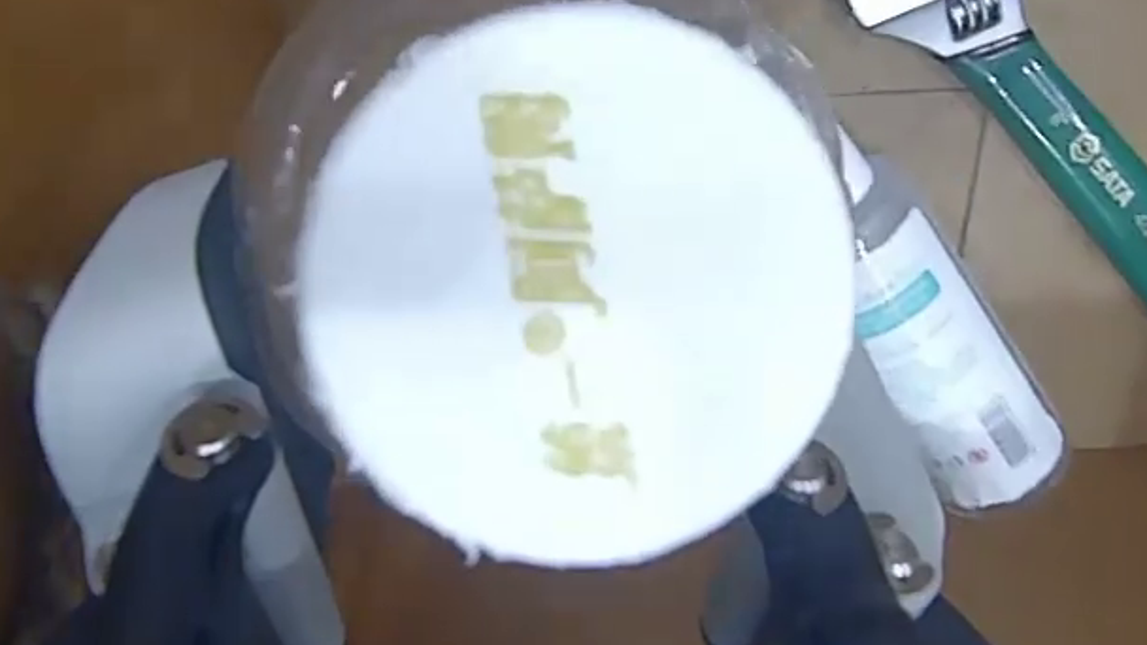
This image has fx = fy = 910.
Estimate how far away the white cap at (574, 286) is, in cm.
7.1
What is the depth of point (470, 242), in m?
0.069
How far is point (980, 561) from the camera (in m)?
0.238
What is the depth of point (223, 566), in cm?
8.7
